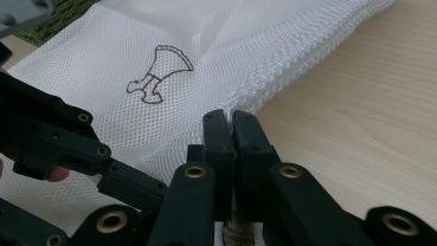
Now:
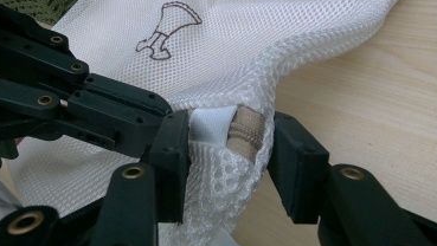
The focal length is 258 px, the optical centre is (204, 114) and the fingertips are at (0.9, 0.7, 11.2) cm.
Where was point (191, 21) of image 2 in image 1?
[184, 68]
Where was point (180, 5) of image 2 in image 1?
[174, 50]
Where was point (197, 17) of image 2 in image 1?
[189, 64]
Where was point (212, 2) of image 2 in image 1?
[205, 51]
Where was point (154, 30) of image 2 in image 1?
[147, 71]
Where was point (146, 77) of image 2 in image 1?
[136, 121]
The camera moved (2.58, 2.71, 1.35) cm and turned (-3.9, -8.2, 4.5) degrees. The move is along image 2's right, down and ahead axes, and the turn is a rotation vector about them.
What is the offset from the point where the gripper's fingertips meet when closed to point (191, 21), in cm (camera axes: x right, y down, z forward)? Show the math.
Same point in image 1: (184, 68)
Lens distortion: small
Corrected for the turn = (184, 68) rotated by (3.9, 8.2, -4.5) degrees = (217, 50)
Shift in y = 50 − 21 = 29 px
Pixels from centre = 50 − 114 = -64 px
Depth = (focal length × move down − pixels from centre × move ahead) ÷ shift = (258 × 2.71 − (-64) × 1.35) ÷ 29 = (699.18 − (-86.4)) ÷ 29 = 785.58 ÷ 29 = 27.1 cm
Right of the camera = (x − centre x) × depth ÷ focal length = (191 − 204) × 27.1 ÷ 258 = -1.4 cm
Down from the camera = (y − centre y) × depth ÷ focal length = (21 − 114) × 27.1 ÷ 258 = -9.8 cm
From the fingertips = (right, down, depth) − fingertips = (-1.4, -9.8, 27.1) − (0.9, 0.7, 11.2) = (-2.3, -10.5, 15.9) cm
Is that point where the fingertips would close? no
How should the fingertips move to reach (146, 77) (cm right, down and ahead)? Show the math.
Same point in image 1: (136, 121)
Lens distortion: small
Corrected for the turn = (136, 121) rotated by (3.9, 8.2, -4.5) degrees = (174, 107)
Shift in y = 107 − 77 = 30 px
Pixels from centre = 107 − 114 = -7 px
Depth = (focal length × move down − pixels from centre × move ahead) ÷ shift = (258 × 2.71 − (-7) × 1.35) ÷ 30 = (699.18 − (-9.45)) ÷ 30 = 708.63 ÷ 30 = 23.6 cm
Right of the camera = (x − centre x) × depth ÷ focal length = (146 − 204) × 23.6 ÷ 258 = -5.3 cm
Down from the camera = (y − centre y) × depth ÷ focal length = (77 − 114) × 23.6 ÷ 258 = -3.4 cm
From the fingertips = (right, down, depth) − fingertips = (-5.3, -3.4, 23.6) − (0.9, 0.7, 11.2) = (-6.2, -4.1, 12.4) cm
Is that point where the fingertips would close? no
